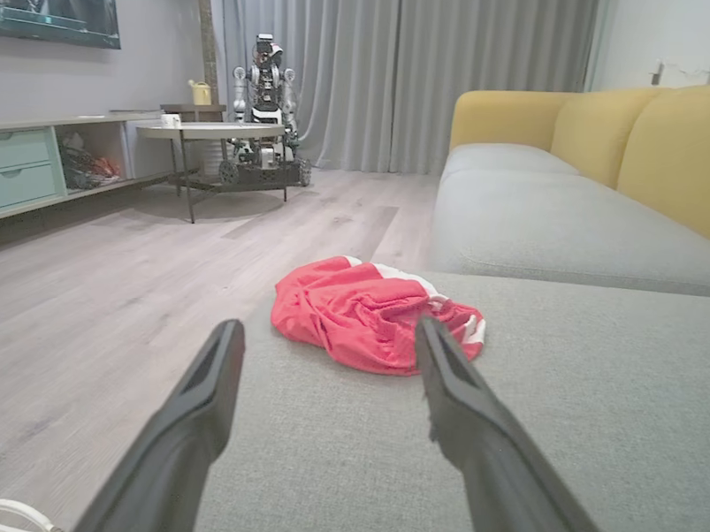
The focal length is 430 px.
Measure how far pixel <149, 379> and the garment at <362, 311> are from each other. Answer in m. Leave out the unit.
0.77
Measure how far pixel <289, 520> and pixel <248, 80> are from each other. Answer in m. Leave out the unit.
3.18
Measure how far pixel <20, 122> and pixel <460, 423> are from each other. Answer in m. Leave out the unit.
2.30
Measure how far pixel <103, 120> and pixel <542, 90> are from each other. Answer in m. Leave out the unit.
3.27
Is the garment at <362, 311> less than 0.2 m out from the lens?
No.
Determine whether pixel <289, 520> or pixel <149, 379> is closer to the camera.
pixel <289, 520>
